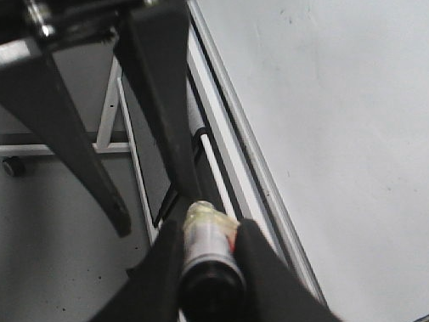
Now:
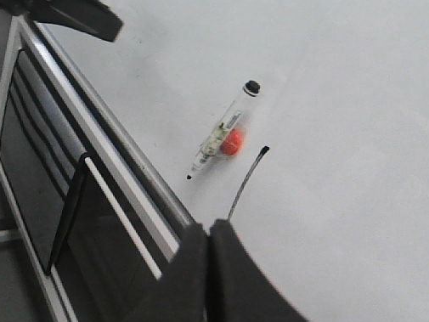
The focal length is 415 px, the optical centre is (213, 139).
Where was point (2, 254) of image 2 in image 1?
[122, 162]
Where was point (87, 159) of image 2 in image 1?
[203, 135]
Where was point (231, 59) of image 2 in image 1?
out of view
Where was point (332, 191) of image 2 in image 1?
out of view
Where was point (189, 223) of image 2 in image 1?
[317, 299]
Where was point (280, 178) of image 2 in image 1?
out of view
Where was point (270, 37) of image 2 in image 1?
out of view
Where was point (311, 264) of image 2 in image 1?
out of view
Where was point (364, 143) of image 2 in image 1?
out of view
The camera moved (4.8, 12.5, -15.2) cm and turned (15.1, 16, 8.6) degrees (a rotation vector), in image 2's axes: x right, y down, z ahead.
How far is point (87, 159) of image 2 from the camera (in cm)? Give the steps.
Match in image 1: (203, 135)
Lens distortion: small
Corrected for the turn = (203, 135) rotated by (-15.1, -16, -8.6) degrees = (89, 261)
Disparity in y = 261 − 159 = 102 px
Pixels from centre = 261 − 139 = 122 px
Depth = (focal length × move down − pixels from centre × move ahead) ÷ disparity = (415 × 12.5 − 122 × (-15.2)) ÷ 102 = (5187.5 − (-1854.4)) ÷ 102 = 7041.9 ÷ 102 = 69.0 cm
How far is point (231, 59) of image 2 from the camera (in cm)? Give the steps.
Match in image 1: out of view, so can't triangulate
Depth by eye ≈ 42.5 cm
